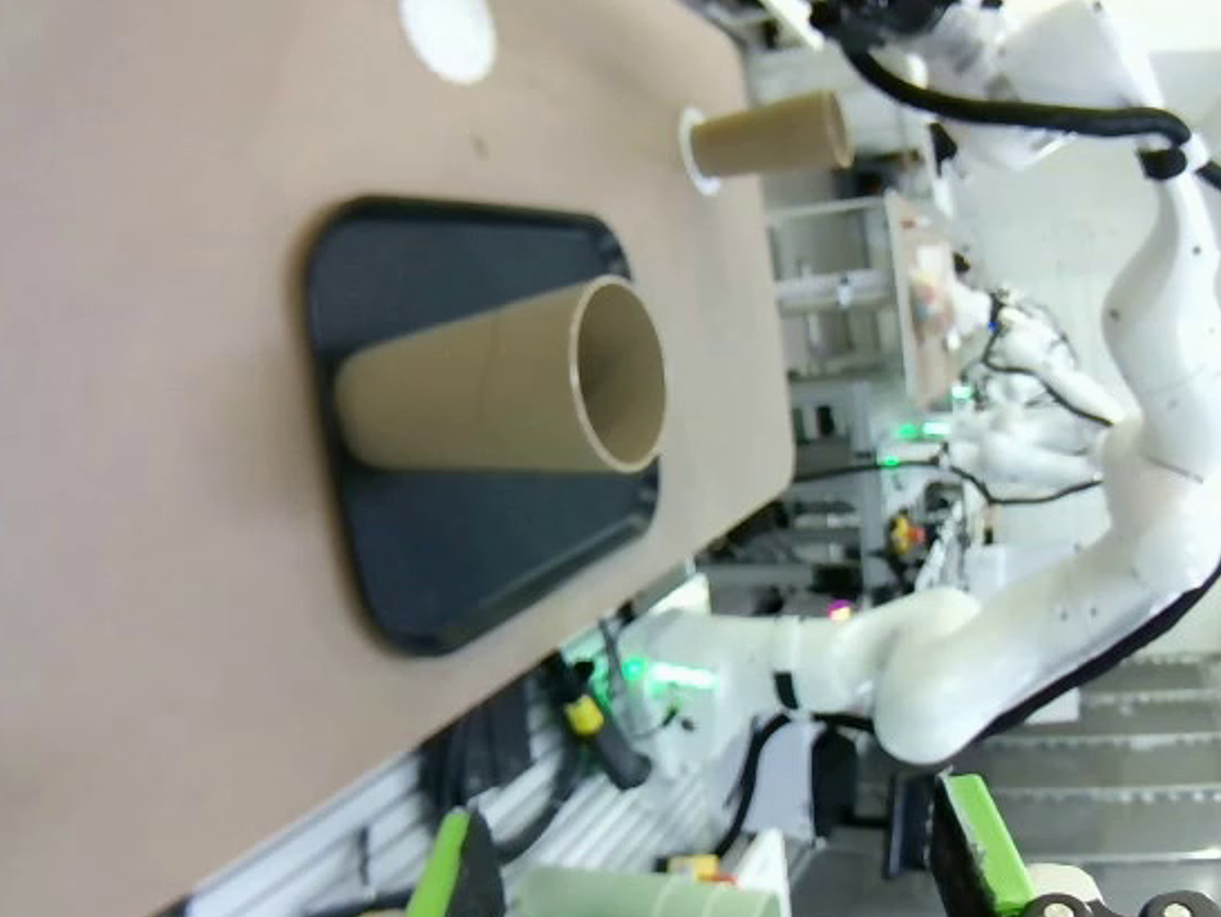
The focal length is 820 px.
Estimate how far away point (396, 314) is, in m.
0.442
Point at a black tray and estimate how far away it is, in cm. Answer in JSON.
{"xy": [457, 551], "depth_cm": 48.7}
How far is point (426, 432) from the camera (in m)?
0.371
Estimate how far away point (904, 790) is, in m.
3.284
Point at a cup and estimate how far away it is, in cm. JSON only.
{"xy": [542, 383], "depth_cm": 32.3}
